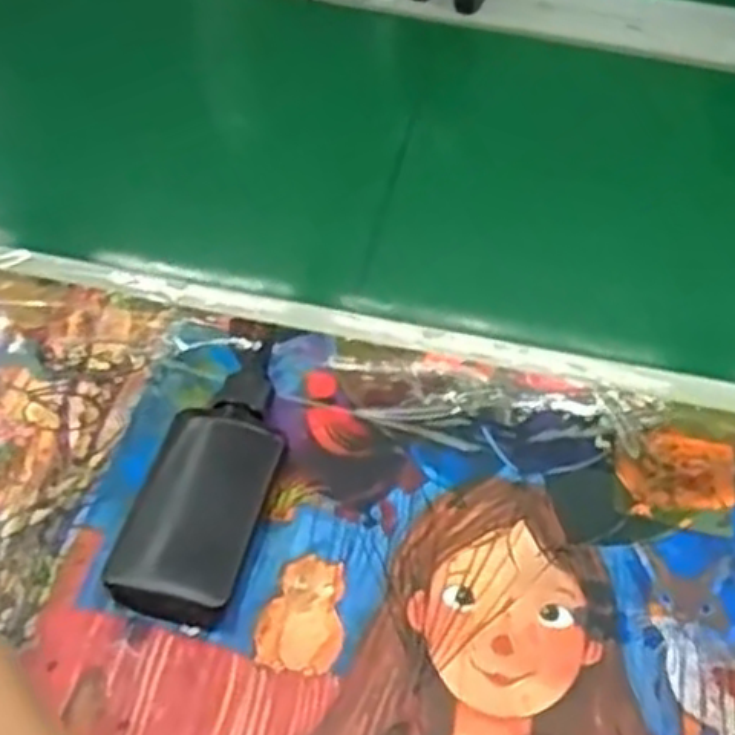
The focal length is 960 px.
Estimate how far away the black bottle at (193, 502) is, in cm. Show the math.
Edges: (273, 343), (148, 618)
True span ~ 13.8 cm
Span in the image = sqrt((273 - 148)**2 + (618 - 343)**2) = 302 px
Depth = focal length * true span / span in the image = 960 * 13.8 / 302 = 43.9 cm
